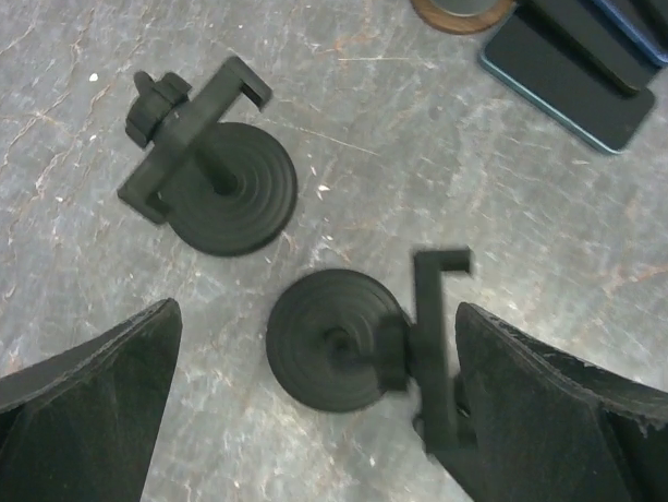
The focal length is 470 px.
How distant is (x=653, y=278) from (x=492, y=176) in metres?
0.155

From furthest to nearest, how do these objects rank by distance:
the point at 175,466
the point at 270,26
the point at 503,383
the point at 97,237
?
1. the point at 270,26
2. the point at 97,237
3. the point at 175,466
4. the point at 503,383

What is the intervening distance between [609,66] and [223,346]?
394mm

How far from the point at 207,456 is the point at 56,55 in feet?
1.207

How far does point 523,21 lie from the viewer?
1.333 ft

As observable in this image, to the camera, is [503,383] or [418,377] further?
[418,377]

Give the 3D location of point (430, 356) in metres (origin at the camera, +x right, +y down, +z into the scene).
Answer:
(0.034, 0.037, 0.168)

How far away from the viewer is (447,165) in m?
0.399

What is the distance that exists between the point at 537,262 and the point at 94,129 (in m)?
0.391

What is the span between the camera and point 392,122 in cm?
40.4

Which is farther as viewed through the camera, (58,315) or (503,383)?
(58,315)

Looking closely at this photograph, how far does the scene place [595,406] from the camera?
2.89 inches

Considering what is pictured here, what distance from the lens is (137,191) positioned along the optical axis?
0.629 ft

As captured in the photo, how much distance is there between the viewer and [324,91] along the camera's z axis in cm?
40.7

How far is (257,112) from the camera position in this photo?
40.4cm

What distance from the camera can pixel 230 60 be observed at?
0.190 metres

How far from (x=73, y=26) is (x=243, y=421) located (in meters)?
0.374

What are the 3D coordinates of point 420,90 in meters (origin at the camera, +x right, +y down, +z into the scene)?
(0.074, -0.139, 0.408)

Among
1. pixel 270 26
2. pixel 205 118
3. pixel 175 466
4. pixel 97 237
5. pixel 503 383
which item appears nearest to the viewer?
pixel 503 383

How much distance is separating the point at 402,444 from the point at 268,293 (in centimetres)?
16.0

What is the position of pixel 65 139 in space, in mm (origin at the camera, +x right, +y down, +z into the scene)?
(-231, -96, 399)

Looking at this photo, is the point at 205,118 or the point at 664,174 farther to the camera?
the point at 664,174

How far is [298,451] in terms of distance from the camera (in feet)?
1.204
